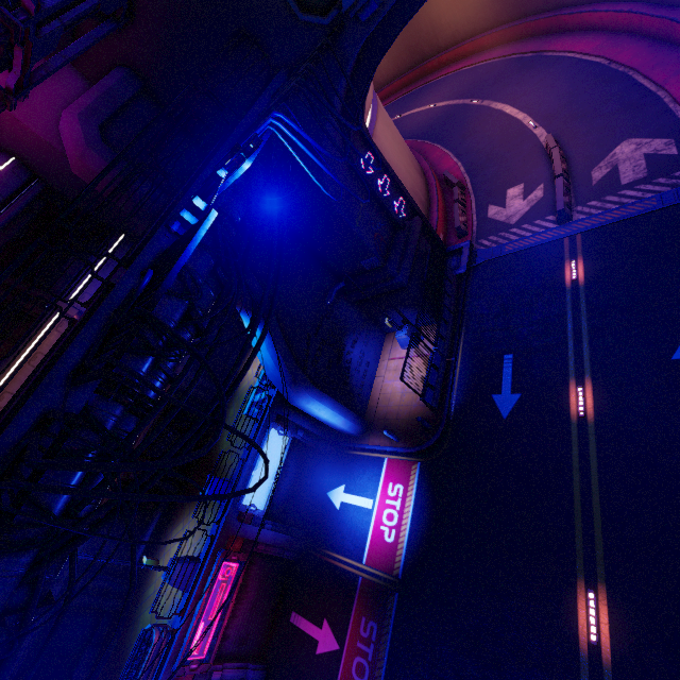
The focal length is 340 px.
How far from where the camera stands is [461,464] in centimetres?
1353

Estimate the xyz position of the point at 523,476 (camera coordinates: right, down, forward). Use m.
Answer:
(6.42, 4.78, 11.91)

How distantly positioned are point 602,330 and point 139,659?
802 inches

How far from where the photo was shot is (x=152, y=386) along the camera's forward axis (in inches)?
168

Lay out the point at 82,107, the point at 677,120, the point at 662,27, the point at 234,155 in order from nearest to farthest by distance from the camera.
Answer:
1. the point at 234,155
2. the point at 82,107
3. the point at 677,120
4. the point at 662,27

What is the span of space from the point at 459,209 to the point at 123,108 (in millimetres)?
17700

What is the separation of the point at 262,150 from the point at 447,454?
13.1 m

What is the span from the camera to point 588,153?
706 inches

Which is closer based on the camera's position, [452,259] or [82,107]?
[82,107]

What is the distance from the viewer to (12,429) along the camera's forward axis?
4910 millimetres

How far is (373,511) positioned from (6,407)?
13.0m

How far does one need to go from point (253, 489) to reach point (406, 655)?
36.2 feet

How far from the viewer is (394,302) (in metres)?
17.7

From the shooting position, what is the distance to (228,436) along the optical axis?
47.2 feet

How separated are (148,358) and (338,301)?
11.5m

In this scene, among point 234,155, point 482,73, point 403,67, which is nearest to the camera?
point 234,155

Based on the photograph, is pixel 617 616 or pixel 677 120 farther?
pixel 677 120

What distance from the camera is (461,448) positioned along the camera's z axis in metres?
13.9

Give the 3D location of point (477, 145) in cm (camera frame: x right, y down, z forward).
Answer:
(1034, -1466, 2556)

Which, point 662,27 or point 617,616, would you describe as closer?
point 617,616

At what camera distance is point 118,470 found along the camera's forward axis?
12.4 ft

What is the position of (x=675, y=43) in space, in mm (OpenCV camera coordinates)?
(17516, -15517, 17766)

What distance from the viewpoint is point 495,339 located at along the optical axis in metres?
15.6
